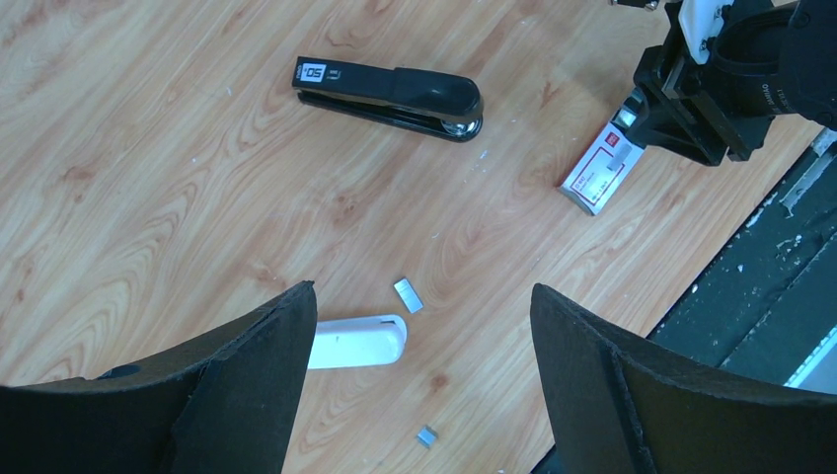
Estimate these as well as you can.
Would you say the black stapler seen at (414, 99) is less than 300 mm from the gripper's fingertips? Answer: yes
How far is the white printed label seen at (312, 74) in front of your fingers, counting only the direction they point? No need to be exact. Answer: 216 mm
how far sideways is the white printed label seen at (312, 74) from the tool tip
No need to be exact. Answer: left 84 mm
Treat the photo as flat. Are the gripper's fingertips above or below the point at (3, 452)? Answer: above
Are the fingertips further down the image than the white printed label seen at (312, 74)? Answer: yes
